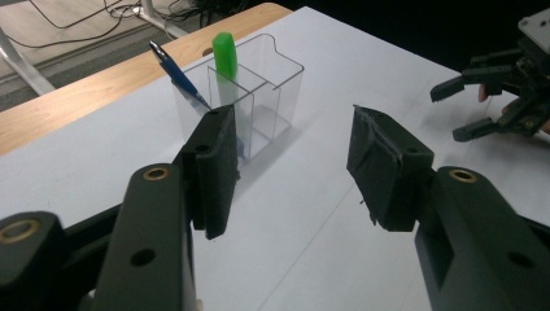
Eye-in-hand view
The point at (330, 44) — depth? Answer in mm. The point at (330, 44) sits about 512 millimeters away.
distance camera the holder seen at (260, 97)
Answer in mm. The depth is 255 millimeters.
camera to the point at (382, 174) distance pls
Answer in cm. Roughly 9.2 centimeters.
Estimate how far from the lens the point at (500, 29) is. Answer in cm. The depth is 91.1 centimeters.
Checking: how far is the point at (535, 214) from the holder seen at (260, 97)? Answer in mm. I get 335 millimeters.
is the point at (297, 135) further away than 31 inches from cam No
